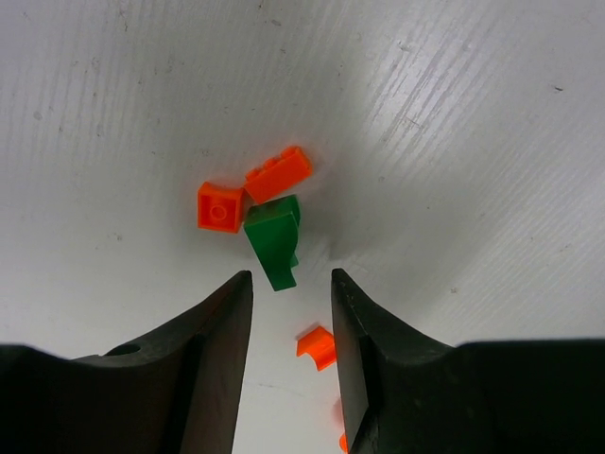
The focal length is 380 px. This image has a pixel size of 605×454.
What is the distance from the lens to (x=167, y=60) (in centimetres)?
12.3

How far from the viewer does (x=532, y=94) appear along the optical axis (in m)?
0.123

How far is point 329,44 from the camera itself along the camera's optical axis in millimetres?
119

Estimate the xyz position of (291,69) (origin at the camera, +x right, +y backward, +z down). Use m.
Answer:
(-0.004, -0.123, -0.053)

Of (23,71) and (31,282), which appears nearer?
(23,71)

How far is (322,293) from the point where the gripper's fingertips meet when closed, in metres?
0.027

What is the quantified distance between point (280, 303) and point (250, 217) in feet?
0.169

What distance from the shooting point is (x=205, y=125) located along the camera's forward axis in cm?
13.4

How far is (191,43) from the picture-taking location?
0.395 ft

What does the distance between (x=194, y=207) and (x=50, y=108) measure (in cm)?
6.1

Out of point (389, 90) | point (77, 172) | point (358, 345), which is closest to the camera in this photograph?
point (358, 345)

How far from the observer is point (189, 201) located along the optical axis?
150 mm

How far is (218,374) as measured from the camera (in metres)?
0.090

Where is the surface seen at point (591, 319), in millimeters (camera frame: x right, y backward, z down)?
(132, -170, 41)

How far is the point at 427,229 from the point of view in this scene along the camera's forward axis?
0.494 ft

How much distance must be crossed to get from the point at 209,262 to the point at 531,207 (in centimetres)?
13.4

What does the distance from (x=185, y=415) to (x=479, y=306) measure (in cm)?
14.5

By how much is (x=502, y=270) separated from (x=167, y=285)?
0.149 meters

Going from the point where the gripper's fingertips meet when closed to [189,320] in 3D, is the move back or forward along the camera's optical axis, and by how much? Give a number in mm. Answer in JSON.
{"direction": "back", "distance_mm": 56}

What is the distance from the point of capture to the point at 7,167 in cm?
14.6

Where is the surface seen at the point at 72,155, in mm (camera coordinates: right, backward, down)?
(-89, -142, -28)

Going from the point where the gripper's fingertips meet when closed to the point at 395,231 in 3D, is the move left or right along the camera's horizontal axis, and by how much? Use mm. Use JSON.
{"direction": "right", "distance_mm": 42}

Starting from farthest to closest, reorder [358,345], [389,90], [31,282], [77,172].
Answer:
[31,282]
[77,172]
[389,90]
[358,345]

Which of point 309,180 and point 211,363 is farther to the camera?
point 309,180

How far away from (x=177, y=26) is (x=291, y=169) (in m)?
0.058

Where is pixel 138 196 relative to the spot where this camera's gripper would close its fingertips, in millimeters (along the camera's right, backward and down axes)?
(-61, 0, -33)

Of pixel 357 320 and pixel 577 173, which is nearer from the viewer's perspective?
pixel 357 320
